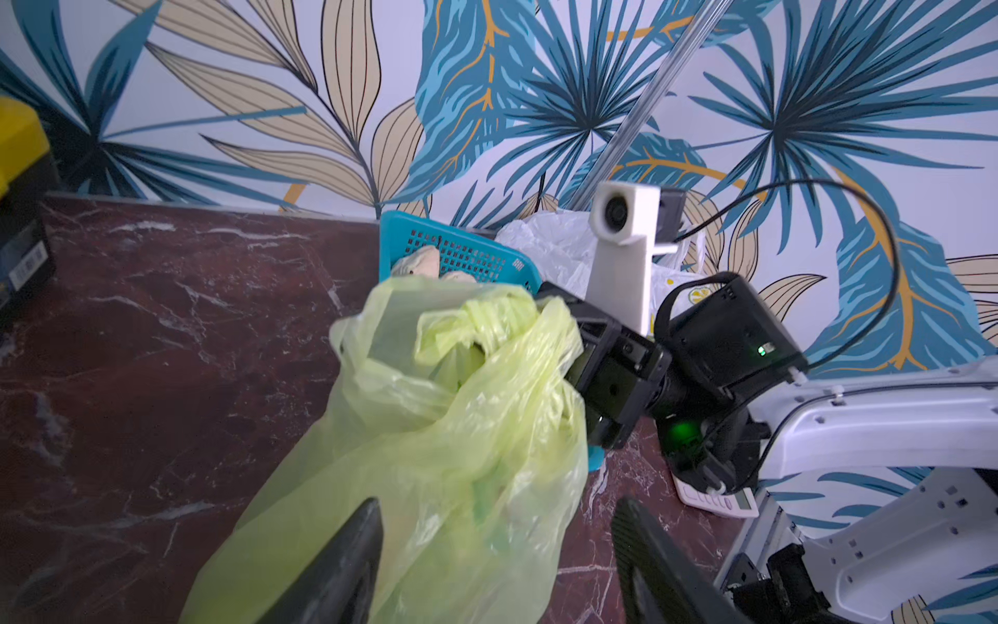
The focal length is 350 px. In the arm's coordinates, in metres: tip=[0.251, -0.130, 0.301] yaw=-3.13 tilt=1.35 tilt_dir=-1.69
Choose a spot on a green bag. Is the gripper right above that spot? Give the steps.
Green bag: at (410, 401)
Where the gripper would land: below the image
Error right in the image ≈ -0.019 m
Error up in the image ≈ 0.048 m
Image right, in the arm's axes = (cos(yaw), sin(yaw)) = (cos(-3.13), sin(-3.13)) = (-1.000, -0.012)
Image up, in the arm's axes = (-sin(yaw), cos(yaw)) = (0.012, -1.000)
Move = error right × image right + error up × image up = -0.019 × (-1.000, -0.012) + 0.048 × (0.012, -1.000) = (0.020, -0.048) m
New position = tip + move = (0.251, -0.130) + (0.020, -0.048) = (0.271, -0.178) m
Length of the move = √(0.020² + (-0.048)²) = 0.052 m
Lined up (within 0.02 m)? 0.052 ≥ 0.02, so no
